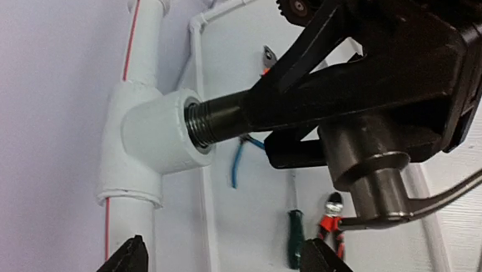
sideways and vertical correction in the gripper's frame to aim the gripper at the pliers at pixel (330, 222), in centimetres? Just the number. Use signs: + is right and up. +16.2, -24.5
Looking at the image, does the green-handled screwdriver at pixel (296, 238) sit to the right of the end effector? Yep.
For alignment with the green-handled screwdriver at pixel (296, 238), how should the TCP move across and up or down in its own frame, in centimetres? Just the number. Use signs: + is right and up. +11.0, -27.2
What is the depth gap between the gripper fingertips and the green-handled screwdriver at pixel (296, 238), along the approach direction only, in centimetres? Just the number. 22.2
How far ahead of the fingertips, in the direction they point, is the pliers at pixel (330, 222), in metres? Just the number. 0.227
